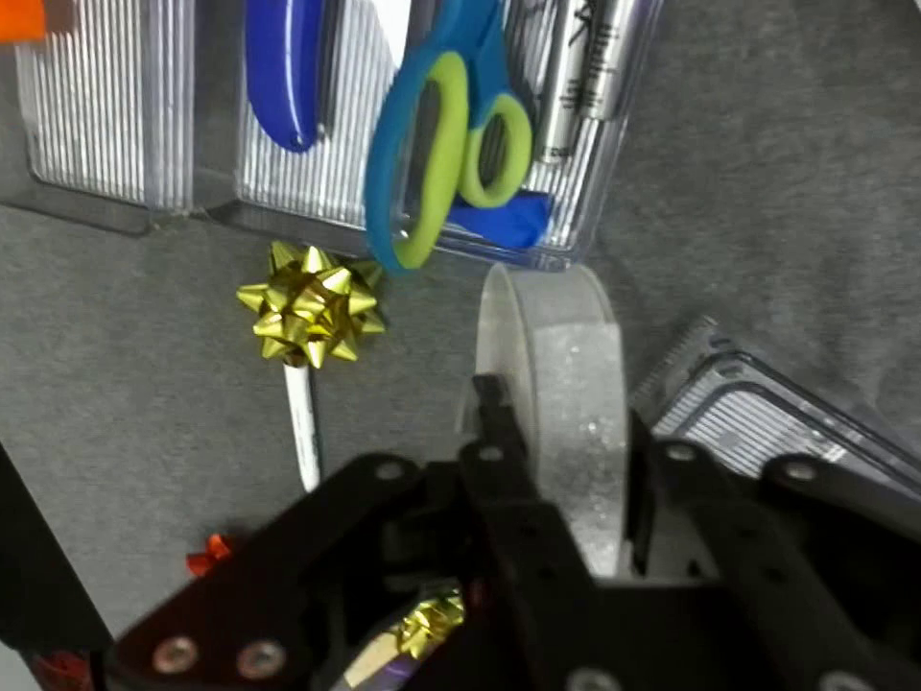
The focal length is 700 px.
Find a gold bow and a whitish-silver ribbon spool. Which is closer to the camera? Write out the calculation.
Gold bow: pixel (312, 304), depth ≈ 34.2 cm
Whitish-silver ribbon spool: pixel (573, 383), depth ≈ 14.2 cm
Compare the depths: 14.2 < 34.2
Closer to the camera: whitish-silver ribbon spool
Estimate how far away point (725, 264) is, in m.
0.31
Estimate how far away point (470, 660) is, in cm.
8.3
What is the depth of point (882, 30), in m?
0.26
